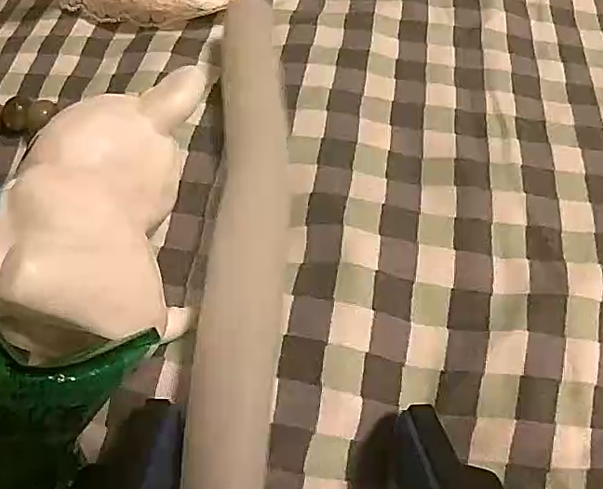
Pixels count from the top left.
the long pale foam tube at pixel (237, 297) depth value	4.7 inches
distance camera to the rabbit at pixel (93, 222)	4.0 inches
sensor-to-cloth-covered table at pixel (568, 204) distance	5.5 inches
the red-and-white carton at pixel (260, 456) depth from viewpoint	not in this picture
